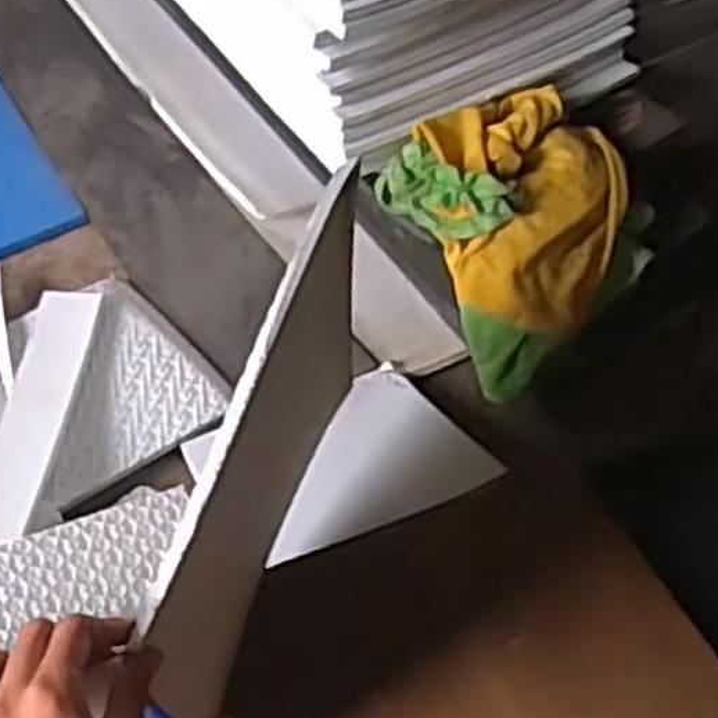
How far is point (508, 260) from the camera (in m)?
0.86
